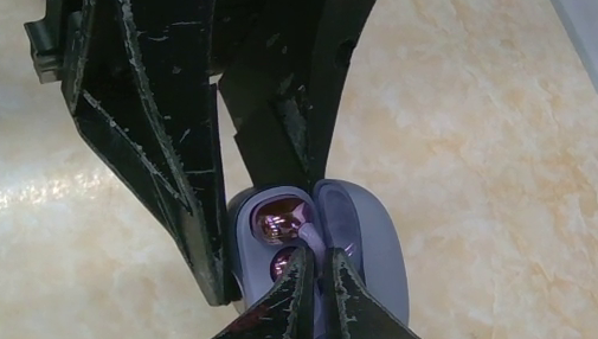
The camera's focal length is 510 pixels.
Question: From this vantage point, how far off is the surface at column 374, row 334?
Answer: approx. 3 inches

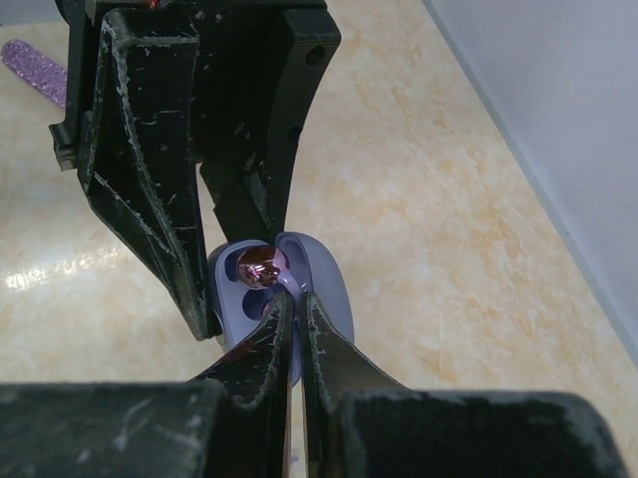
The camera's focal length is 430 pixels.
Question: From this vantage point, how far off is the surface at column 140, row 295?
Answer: approx. 17 inches

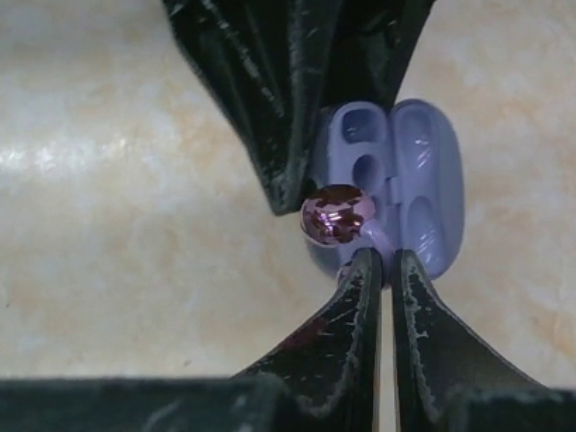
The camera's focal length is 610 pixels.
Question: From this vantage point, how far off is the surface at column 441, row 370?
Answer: approx. 3 inches

